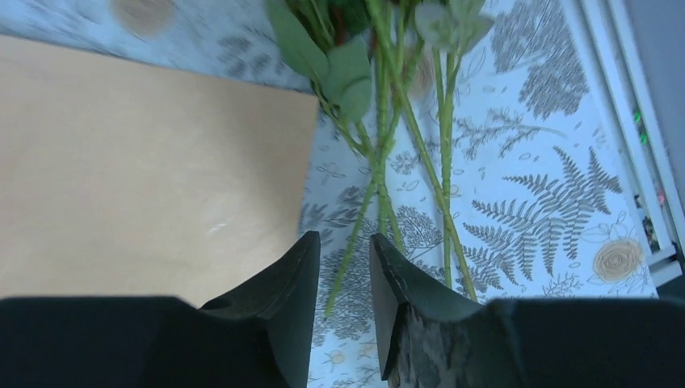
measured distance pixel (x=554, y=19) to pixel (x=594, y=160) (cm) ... 11
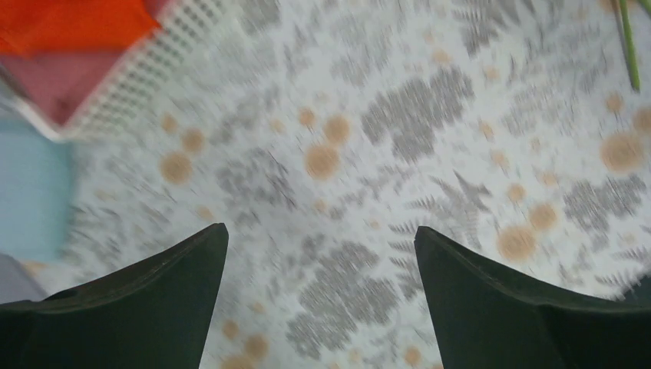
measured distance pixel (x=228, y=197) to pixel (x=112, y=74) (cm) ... 17
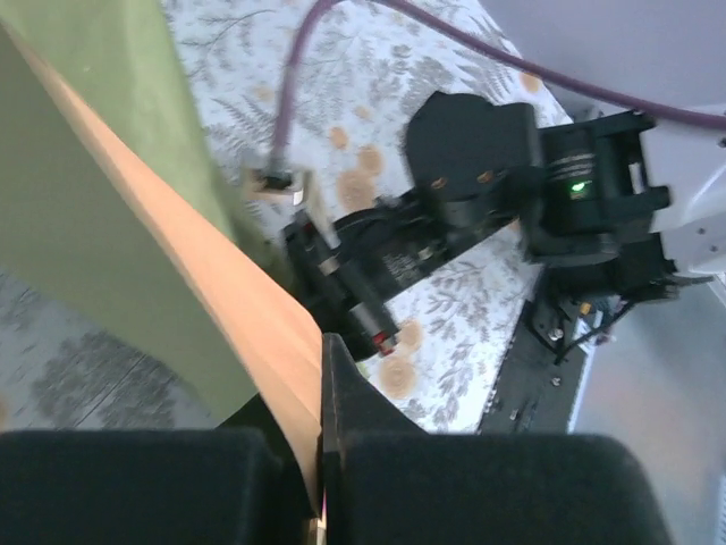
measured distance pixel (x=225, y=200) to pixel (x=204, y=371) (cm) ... 13
